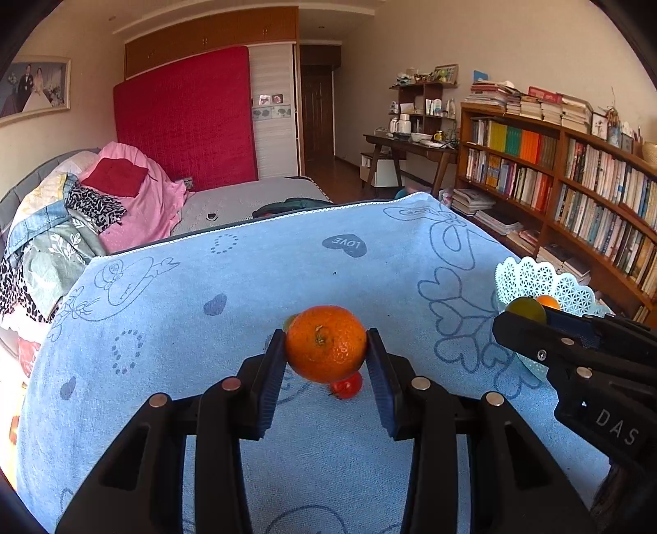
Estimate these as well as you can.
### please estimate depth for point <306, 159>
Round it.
I'd estimate 16ft.

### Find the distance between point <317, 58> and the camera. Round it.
Close to 12ft.

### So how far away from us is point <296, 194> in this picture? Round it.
It's 6ft away.

